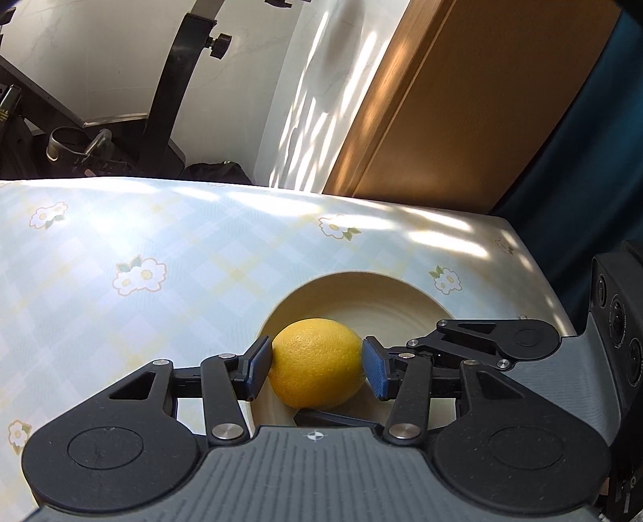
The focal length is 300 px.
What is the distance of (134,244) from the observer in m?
0.222

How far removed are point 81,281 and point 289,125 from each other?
60.0 cm

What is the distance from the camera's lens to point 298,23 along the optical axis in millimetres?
600

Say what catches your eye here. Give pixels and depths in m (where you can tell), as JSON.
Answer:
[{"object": "table", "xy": [120, 281], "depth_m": 0.199}, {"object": "cream plate", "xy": [373, 301], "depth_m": 0.248}, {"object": "dark curtain", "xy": [594, 140]}, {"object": "yellow lemon", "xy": [317, 361], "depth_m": 0.146}, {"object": "wooden door", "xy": [461, 100], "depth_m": 0.293}]

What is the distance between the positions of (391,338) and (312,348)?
4.48 inches

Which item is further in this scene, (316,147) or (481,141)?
(316,147)

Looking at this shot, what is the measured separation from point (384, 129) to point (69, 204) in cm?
35.9

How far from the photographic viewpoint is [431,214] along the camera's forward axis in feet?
1.316

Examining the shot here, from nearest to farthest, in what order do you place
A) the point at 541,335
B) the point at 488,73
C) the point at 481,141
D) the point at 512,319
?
the point at 541,335 → the point at 488,73 → the point at 512,319 → the point at 481,141

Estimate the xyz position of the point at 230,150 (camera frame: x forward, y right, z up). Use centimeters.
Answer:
(93.0, -29.1, 40.9)

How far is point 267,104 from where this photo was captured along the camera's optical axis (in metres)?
0.827

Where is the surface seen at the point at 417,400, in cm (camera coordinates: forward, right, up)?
(7.3, 2.7, -3.5)

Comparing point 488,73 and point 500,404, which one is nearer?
point 500,404

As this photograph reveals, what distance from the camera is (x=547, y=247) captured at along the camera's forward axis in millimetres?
471

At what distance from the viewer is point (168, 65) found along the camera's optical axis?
0.411 metres

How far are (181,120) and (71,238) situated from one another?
2.458 feet

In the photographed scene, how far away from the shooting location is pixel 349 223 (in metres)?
0.326

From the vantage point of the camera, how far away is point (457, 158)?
0.377 m
